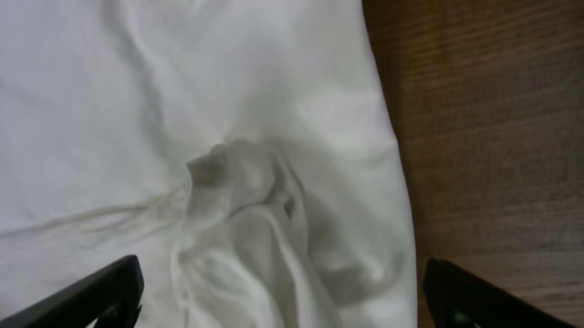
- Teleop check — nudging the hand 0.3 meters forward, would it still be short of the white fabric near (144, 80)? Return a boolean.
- False
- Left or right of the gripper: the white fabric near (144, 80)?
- left
